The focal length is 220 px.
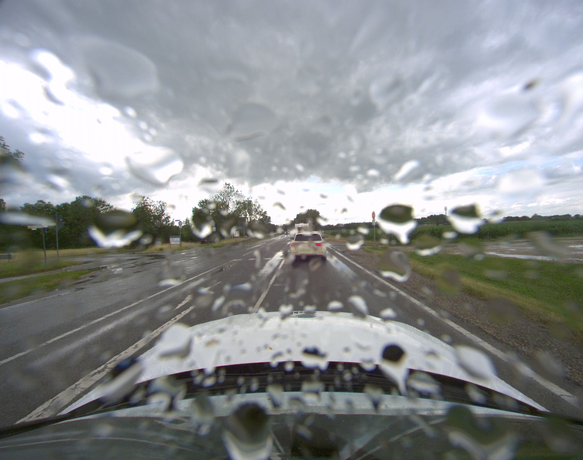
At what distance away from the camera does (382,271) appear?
8.13 meters

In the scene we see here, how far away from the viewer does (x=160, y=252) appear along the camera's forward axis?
83.3ft

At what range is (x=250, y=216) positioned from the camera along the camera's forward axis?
195 feet

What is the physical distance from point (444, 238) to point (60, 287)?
103 feet

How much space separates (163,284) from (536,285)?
12.2 m

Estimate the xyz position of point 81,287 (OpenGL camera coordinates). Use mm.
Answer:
(-7465, -2032, -7600)

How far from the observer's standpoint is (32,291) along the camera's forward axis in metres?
6.84

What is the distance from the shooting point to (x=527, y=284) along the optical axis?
7275 millimetres

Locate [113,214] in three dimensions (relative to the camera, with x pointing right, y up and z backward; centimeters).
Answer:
(-4160, 312, -4978)

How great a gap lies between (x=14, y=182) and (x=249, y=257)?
12.2 meters

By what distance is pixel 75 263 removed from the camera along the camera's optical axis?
15032mm

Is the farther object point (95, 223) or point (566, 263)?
point (95, 223)

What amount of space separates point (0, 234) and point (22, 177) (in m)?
56.0

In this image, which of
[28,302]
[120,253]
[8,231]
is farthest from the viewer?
[8,231]

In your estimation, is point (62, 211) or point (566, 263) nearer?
point (566, 263)

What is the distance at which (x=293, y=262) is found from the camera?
10.5 meters

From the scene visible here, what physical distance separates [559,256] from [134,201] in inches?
2254

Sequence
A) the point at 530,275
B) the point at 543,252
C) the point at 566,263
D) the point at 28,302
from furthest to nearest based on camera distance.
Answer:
the point at 543,252, the point at 566,263, the point at 530,275, the point at 28,302

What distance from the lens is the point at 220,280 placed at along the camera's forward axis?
277 inches

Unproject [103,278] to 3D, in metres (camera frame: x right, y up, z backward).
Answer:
(-8.03, -2.07, -9.13)

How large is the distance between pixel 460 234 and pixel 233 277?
96.3 feet

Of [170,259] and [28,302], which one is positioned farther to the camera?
[170,259]

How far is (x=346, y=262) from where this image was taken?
10.1 meters
